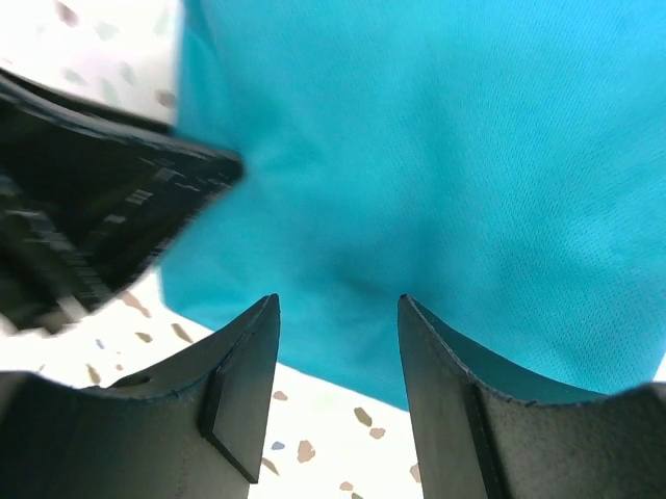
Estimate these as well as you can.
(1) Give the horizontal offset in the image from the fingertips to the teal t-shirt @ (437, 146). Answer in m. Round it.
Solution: 0.04 to the right
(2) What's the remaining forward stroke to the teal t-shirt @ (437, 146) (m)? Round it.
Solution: 0.05
